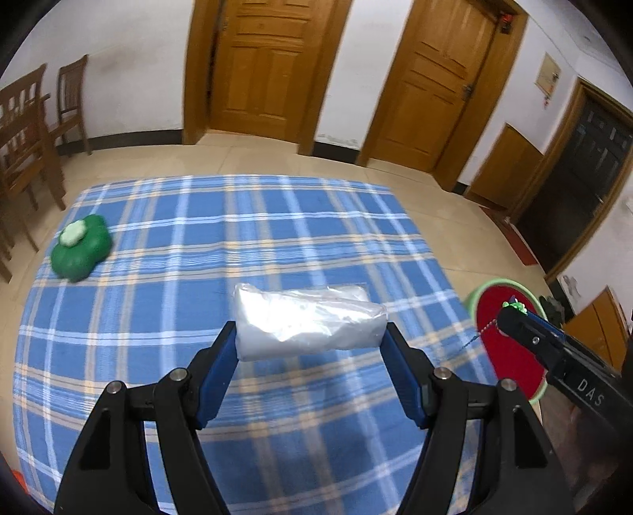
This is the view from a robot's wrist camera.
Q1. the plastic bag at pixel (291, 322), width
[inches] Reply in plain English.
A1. Measured across, the plastic bag at pixel (291, 322) comes to 1.2 in.

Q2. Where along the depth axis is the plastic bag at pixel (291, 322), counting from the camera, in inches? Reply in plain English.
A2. The range from the camera to the plastic bag at pixel (291, 322) is 4.1 in.

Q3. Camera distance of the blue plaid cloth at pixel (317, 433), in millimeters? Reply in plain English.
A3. Along the camera's viewing axis, the blue plaid cloth at pixel (317, 433) is 156 mm out.

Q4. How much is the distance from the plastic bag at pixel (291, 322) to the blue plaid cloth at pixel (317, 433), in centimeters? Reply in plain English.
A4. distance from the plastic bag at pixel (291, 322) to the blue plaid cloth at pixel (317, 433) is roughly 12.0 cm

